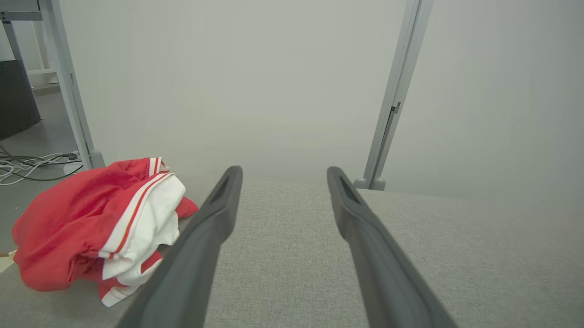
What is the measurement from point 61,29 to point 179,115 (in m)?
0.421

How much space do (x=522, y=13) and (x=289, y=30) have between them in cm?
61.4

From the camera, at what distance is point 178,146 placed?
2.515ft

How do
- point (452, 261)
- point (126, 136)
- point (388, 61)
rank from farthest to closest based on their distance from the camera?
point (126, 136) > point (388, 61) > point (452, 261)

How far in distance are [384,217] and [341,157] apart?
37.9cm

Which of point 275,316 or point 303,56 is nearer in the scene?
point 275,316

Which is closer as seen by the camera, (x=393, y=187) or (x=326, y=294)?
(x=326, y=294)

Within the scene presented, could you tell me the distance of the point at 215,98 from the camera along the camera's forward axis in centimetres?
68.9

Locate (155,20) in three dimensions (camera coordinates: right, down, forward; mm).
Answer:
(-377, -381, 608)

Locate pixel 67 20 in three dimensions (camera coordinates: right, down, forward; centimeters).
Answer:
(-65.6, -40.2, 61.7)

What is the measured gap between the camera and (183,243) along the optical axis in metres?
0.066

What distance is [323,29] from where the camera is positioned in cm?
59.3

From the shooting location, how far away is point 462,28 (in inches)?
22.62

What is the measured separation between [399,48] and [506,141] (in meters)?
0.473

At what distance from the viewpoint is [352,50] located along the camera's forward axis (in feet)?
1.997

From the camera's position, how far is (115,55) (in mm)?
654

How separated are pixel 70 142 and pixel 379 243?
191.5 centimetres

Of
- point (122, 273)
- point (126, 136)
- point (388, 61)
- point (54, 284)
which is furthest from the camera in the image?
point (126, 136)

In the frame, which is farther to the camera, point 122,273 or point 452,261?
point 452,261

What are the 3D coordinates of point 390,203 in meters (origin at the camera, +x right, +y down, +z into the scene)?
(0.191, 0.089, 0.428)

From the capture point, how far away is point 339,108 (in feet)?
2.215

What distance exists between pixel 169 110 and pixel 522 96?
3.529 feet

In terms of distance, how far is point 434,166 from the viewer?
2.447ft
